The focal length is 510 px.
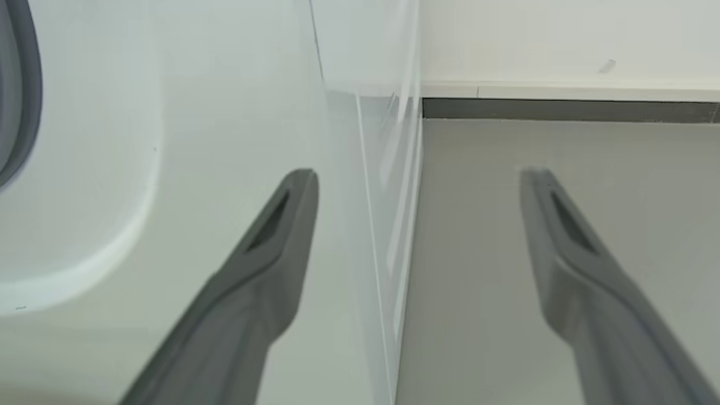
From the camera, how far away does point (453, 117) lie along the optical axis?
0.923m

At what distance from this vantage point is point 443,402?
1.775 ft

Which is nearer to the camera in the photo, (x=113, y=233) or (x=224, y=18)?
(x=224, y=18)

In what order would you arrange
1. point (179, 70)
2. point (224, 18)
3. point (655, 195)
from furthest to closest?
point (655, 195), point (179, 70), point (224, 18)

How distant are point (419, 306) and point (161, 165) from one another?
438 mm

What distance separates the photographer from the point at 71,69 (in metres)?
0.249

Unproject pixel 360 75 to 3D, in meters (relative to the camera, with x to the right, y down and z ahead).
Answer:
(0.000, -0.072, 0.282)

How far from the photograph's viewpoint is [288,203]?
0.100m

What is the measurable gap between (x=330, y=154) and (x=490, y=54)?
0.667 metres

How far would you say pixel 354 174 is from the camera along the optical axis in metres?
0.278

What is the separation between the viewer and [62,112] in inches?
10.60

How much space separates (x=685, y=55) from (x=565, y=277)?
0.860 meters

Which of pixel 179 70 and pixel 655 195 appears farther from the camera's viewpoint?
pixel 655 195

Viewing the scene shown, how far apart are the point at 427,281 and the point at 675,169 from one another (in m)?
0.439

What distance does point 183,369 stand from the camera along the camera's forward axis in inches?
2.83

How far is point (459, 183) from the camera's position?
31.13 inches

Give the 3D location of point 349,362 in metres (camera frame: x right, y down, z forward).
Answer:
(-0.006, 0.107, 0.359)

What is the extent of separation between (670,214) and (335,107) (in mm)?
643

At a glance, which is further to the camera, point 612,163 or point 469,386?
point 612,163

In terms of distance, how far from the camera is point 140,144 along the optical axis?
268mm

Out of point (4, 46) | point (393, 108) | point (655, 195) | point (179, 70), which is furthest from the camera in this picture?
point (655, 195)

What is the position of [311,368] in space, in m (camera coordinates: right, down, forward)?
(-0.033, 0.113, 0.368)

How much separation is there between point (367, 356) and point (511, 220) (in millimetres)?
425
